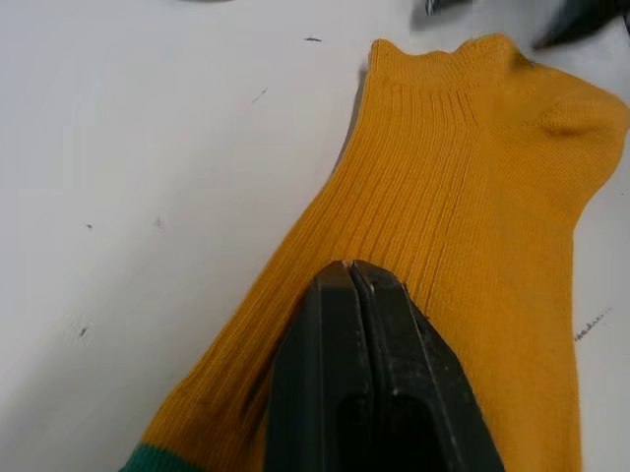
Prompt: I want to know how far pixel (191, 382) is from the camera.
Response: It's roughly 8.1 centimetres from the lens.

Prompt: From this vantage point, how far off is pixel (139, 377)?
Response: Estimated at 8.6 centimetres.

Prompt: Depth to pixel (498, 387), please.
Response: Somewhere near 8.7 centimetres.

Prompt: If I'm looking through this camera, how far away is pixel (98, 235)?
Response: Close to 10.4 centimetres.

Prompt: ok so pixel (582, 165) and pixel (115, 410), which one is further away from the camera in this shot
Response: Pixel (582, 165) is further away.

